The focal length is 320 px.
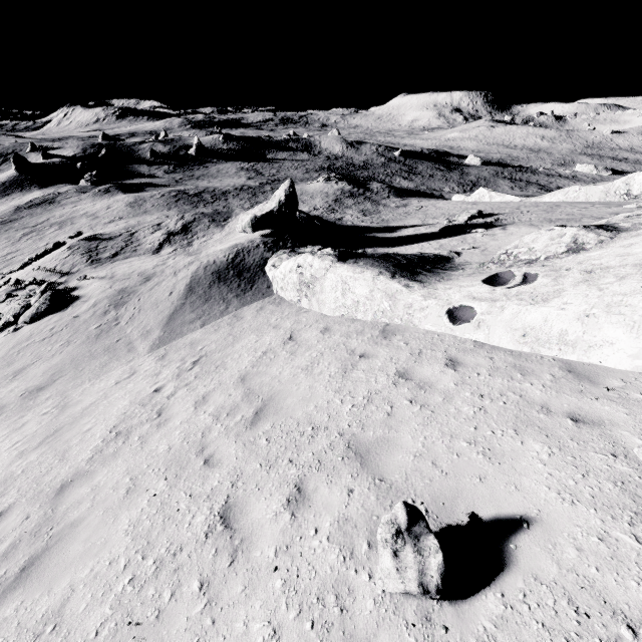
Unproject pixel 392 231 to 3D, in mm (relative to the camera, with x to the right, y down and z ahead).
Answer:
(5680, -7110, 25422)

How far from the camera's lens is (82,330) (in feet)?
46.4

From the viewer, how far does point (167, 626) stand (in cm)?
361

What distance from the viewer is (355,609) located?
3232 mm

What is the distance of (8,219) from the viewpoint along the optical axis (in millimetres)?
44219

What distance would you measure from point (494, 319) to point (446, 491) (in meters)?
4.47

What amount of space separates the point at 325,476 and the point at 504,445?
262 cm

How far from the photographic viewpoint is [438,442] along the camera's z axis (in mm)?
4922

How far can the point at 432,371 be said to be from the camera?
6.68 m

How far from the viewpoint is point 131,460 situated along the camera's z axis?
6.57 metres

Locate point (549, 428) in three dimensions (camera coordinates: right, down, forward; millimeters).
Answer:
(3271, 1546, 4602)

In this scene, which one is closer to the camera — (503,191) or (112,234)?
(112,234)

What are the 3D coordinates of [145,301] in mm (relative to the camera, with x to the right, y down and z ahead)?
(-8112, -906, 14875)

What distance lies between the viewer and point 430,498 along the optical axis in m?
4.12

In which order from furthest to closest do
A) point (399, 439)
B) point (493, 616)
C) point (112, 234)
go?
point (112, 234), point (399, 439), point (493, 616)

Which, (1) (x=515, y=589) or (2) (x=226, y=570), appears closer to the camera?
(1) (x=515, y=589)

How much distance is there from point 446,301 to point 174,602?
7.93m

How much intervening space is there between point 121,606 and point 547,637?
15.1ft

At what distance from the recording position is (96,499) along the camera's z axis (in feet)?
19.1

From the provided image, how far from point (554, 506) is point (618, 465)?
102 centimetres

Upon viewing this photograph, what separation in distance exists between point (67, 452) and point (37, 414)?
359 cm

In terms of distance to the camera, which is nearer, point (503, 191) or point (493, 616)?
point (493, 616)

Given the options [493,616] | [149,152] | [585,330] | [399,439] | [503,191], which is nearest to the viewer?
[493,616]
